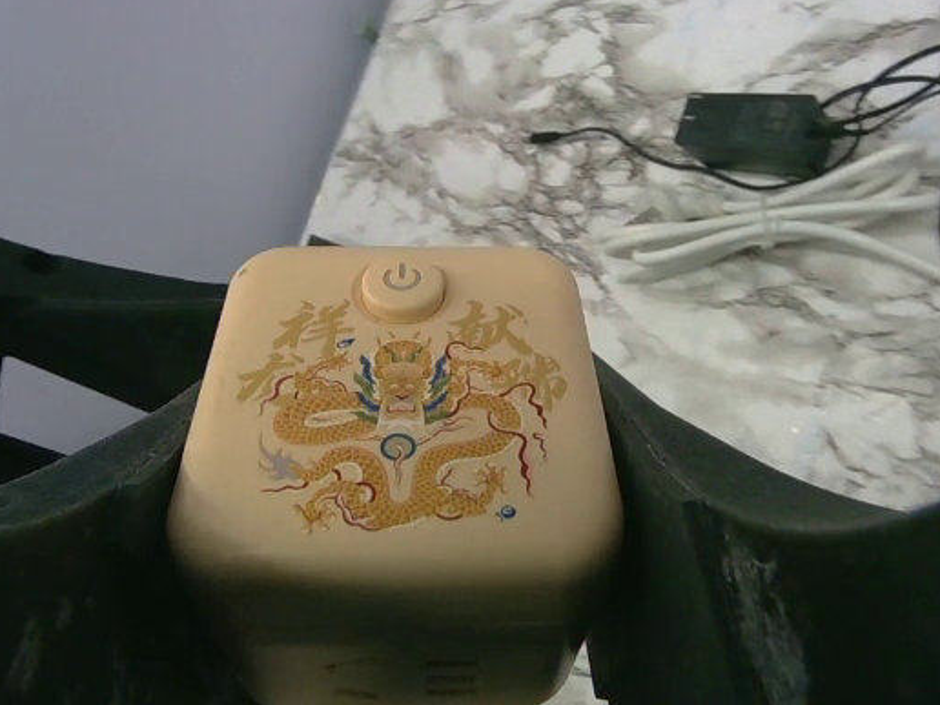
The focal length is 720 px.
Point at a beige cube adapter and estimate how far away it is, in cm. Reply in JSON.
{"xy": [396, 520], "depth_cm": 8.1}
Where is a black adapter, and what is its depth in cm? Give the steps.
Location: (771, 133)
Endpoints: (680, 121), (832, 140)
Size in pixels = sqrt((832 - 680)**2 + (140 - 121)**2) = 153 px
Actual size ~ 8.0 cm
Distance = focal length * actual size / size in pixels = 720 * 8.0 / 153 = 37.6 cm
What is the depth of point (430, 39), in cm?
67.9
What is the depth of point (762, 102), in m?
0.383
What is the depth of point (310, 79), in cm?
76.8
